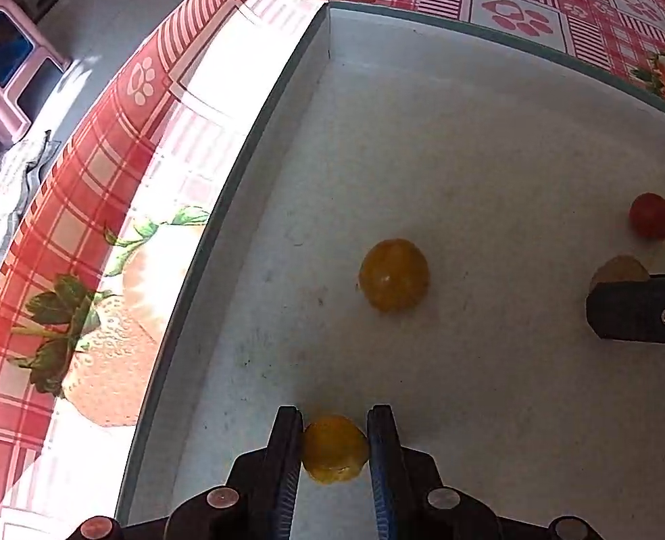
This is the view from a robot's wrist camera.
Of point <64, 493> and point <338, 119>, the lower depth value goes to point <64, 493>.
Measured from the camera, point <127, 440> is 0.12 m away.
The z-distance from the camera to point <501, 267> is 0.15 m.
